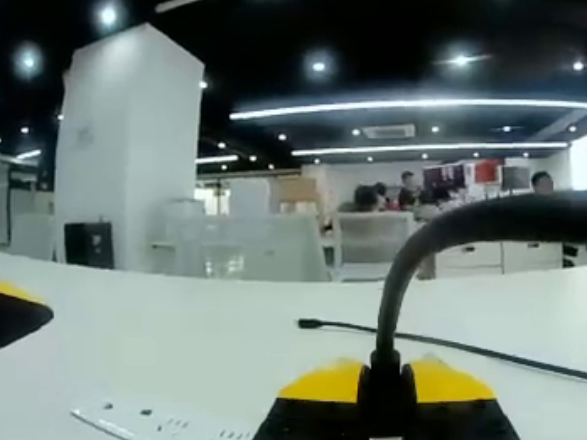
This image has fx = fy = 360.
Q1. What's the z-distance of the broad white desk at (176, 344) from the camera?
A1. ~39.4 cm

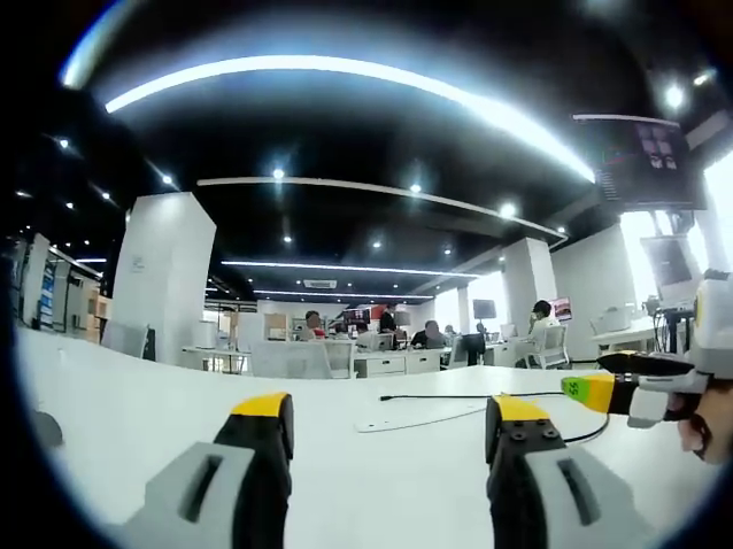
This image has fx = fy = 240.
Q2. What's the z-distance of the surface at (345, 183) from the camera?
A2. ~272.0 cm

